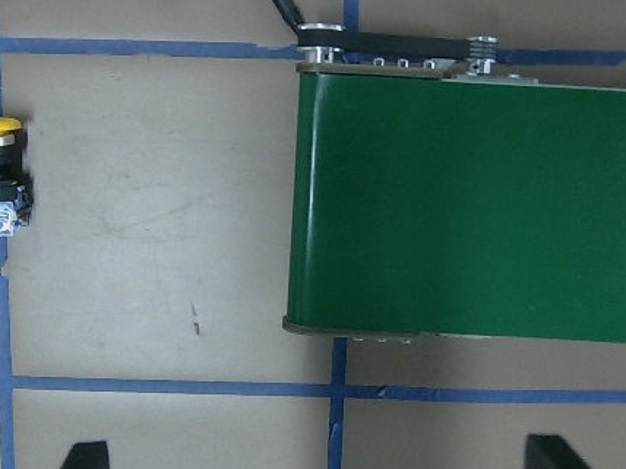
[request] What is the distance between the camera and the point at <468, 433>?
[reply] Looks like 511 mm.
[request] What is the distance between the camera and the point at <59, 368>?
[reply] Looks like 480 mm.
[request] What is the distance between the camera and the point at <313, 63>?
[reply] Looks like 379 mm.
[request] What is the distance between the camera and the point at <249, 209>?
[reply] Looks like 466 mm.
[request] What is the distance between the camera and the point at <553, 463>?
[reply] Looks like 136 mm.
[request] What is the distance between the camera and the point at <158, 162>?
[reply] Looks like 456 mm.
